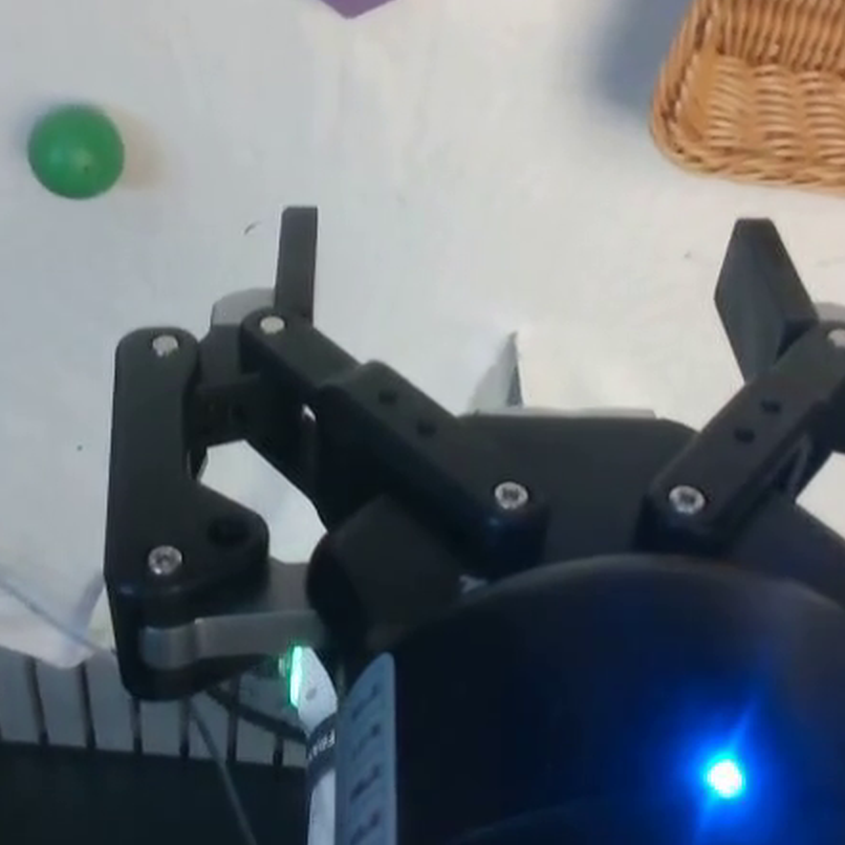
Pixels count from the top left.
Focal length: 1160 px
The 3D distance between the green ball located at 73,150 and the basket located at 828,67 comes to thirty-four centimetres.
The span of the green ball located at 73,150 from edge to edge is four centimetres.
From the lens, the green ball located at 73,150 is about fifty-four centimetres away.
